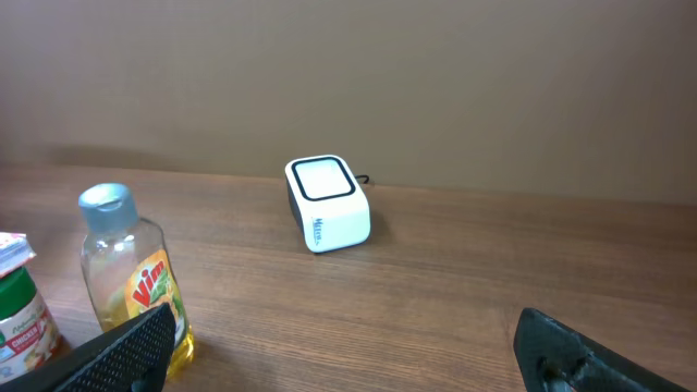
Q: In millimeters, what is the displacement from the camera's optical center to the bottle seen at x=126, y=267? Use the axes x forward, y right, z down.
A: [245, -152, 50]
Q: If the gripper had to move its fingertip point to the white box-shaped scanner, what x, y, z displacement in millimeters along the camera axes (x forward, y right, z down) would that be?
A: [344, -18, -18]
